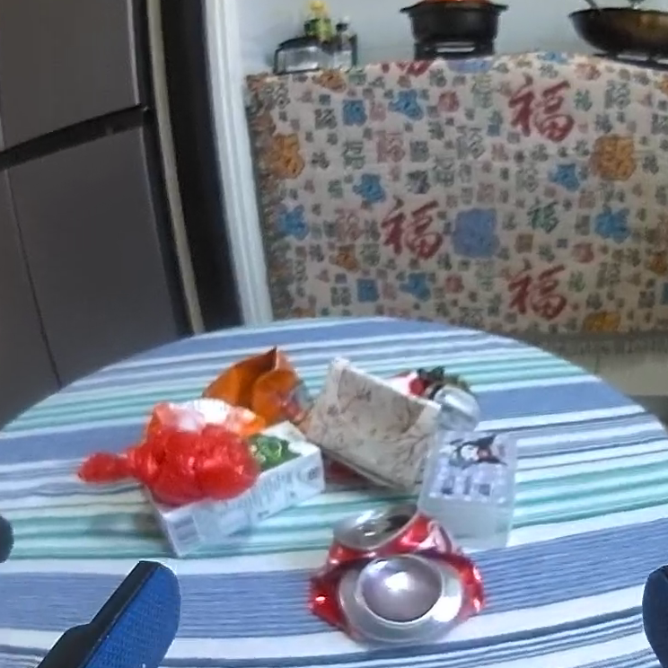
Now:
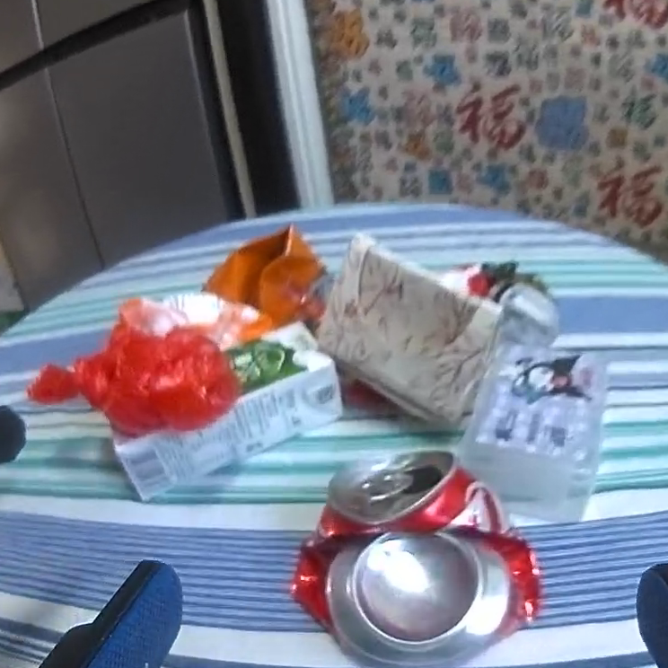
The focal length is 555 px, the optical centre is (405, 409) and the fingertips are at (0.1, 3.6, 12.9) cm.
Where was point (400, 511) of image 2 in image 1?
[386, 539]
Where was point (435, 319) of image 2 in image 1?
[393, 415]
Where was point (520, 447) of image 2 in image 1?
[459, 498]
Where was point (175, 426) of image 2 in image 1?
[213, 496]
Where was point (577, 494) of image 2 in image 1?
[501, 529]
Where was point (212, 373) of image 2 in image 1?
[242, 456]
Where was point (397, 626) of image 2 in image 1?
[390, 614]
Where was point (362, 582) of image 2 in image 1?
[365, 586]
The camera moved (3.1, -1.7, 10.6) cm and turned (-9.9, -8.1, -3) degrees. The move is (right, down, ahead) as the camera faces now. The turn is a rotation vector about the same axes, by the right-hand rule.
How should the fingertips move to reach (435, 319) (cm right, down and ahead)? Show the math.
Same point in image 1: (393, 415)
Lens distortion: small
With the camera's turn undone = (393, 415) rotated by (9.9, 8.1, 3) degrees = (475, 319)
Shift in x = 475 - 435 = 40 px
Pixels from centre = 475 - 405 = 70 px
Depth = (focal length × move right - pixels from centre × move ahead) / shift = (555 × 3.1 - 70 × 10.6) / 40 = (1720.5 - 742) / 40 = 978.5 / 40 = 24.5 cm
Right of the camera = (x - centre x) × depth / focal length = (435 - 405) × 24.5 / 555 = 1.3 cm
Down from the camera = (y - centre y) × depth / focal length = (319 - 409) × 24.5 / 555 = -4.0 cm
From the fingertips = (right, down, depth) - fingertips = (1.3, -4.0, 24.5) - (0.1, 3.6, 12.9) = (1.2, -7.6, 11.6) cm
Between the fingers? no
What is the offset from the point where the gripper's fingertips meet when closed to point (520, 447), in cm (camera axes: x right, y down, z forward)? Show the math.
Same point in image 1: (459, 498)
Lens distortion: small
With the camera's turn undone = (459, 498) rotated by (9.9, 8.1, 3) degrees = (536, 407)
Shift in y = 407 - 447 = -40 px
Pixels from centre = 407 - 409 = -2 px
Depth = (focal length × move down - pixels from centre × move ahead) / shift = (555 × (-1.7) - (-2) × 10.6) / (-40) = (-943.5 - (-21.2)) / (-40) = -922.3 / (-40) = 23.1 cm
Right of the camera = (x - centre x) × depth / focal length = (520 - 405) × 23.1 / 555 = 4.8 cm
Down from the camera = (y - centre y) × depth / focal length = (447 - 409) × 23.1 / 555 = 1.6 cm
From the fingertips = (right, down, depth) - fingertips = (4.8, 1.6, 23.1) - (0.1, 3.6, 12.9) = (4.7, -2.0, 10.2) cm
Between the fingers? no
